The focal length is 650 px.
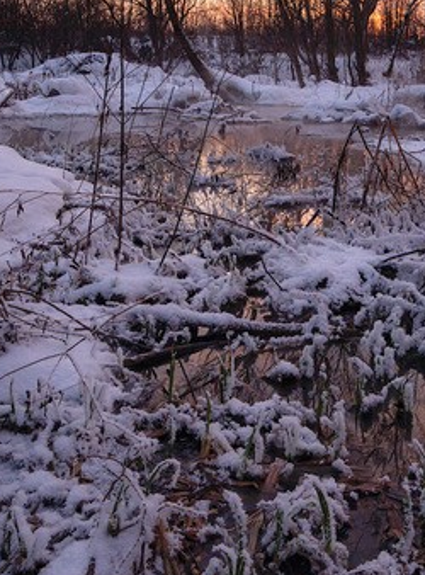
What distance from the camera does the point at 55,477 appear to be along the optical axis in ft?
8.02

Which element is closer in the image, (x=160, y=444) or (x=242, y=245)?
(x=160, y=444)

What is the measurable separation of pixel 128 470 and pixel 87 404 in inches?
21.3

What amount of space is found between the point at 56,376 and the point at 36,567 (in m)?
1.13

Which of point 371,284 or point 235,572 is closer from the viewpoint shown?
point 235,572

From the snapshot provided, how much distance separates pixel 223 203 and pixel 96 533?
4475 millimetres

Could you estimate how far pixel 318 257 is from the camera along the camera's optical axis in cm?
436

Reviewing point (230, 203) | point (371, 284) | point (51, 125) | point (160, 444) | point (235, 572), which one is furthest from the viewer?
point (51, 125)

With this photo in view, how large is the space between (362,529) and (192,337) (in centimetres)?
167

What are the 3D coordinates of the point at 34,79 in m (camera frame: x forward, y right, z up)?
(22.52, -5.96, 7.15)

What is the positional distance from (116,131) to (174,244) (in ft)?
26.0

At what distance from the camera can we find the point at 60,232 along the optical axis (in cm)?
492

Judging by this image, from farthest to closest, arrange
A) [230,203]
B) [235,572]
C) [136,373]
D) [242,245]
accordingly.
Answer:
[230,203] > [242,245] > [136,373] > [235,572]

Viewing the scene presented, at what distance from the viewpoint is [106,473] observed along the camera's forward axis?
249 centimetres

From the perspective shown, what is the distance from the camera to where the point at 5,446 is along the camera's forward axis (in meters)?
2.66

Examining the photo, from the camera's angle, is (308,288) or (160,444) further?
(308,288)

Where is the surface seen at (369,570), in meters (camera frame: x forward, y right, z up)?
(1.93, 0.45, -0.77)

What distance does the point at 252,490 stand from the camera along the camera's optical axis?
8.12 feet

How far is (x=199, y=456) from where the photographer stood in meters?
2.66

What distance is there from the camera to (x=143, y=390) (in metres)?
3.16

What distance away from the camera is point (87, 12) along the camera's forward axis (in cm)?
2744

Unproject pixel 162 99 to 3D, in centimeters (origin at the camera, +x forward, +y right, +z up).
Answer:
(1688, -129, 493)

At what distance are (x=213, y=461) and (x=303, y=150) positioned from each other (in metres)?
7.71
